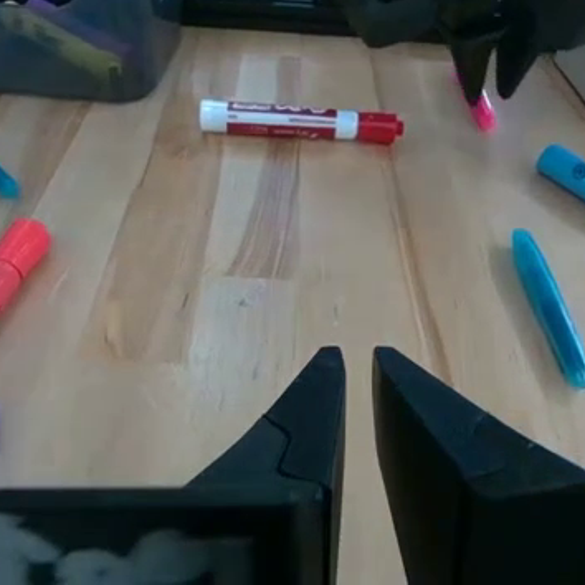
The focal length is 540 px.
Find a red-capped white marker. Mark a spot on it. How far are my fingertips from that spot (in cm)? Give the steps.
Where the fingertips would meet: pixel (367, 374), depth ≈ 10.9 cm
Red-capped white marker: pixel (303, 119), depth ≈ 31.7 cm
Forward = object depth − fingertip depth = 31.7 − 10.9 = 20.8 cm
Right of the fingertips ≈ -1.7 cm
Down from the fingertips ≈ -11.4 cm
Distance = √(forward² + right² + down²) = √(20.8² + (-1.7)² + (-11.4)²) = 23.8 cm
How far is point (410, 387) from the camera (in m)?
0.09
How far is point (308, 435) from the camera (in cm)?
6.9
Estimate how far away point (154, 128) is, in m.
0.33
